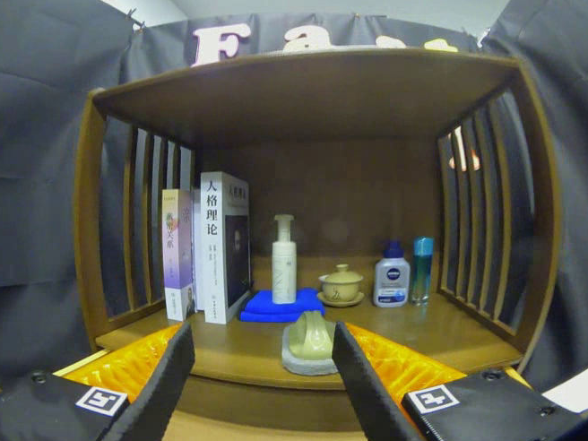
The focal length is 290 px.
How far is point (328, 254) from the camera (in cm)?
58.7
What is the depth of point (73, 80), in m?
0.813
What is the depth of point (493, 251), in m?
0.326
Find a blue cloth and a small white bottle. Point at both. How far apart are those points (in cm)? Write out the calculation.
Blue cloth: pixel (263, 310), depth: about 44.0 cm
Small white bottle: pixel (390, 286), depth: about 46.5 cm
Gap across the image: about 22.2 cm
Depth gap = 46.5 - 44.0 = 2.5 cm
Total distance = sqrt(gap across the image^2 + depth gap^2) = sqrt(22.2^2 + 2.5^2) = 22.3 cm
